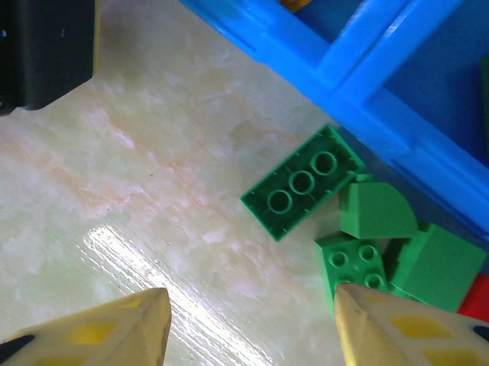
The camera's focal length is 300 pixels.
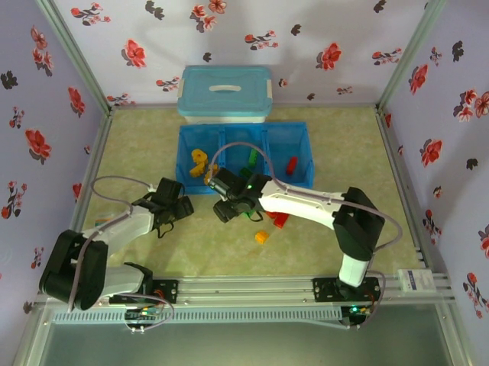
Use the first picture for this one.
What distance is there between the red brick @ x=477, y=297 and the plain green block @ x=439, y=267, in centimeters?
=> 2.5 centimetres
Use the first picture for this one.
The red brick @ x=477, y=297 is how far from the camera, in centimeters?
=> 15.1 centimetres
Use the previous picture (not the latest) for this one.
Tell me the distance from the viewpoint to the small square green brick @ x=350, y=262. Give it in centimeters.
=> 16.4 centimetres
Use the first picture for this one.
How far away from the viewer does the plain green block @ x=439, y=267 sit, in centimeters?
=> 15.1 centimetres
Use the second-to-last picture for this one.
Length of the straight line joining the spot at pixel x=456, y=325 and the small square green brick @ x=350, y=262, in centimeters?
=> 10.2 centimetres
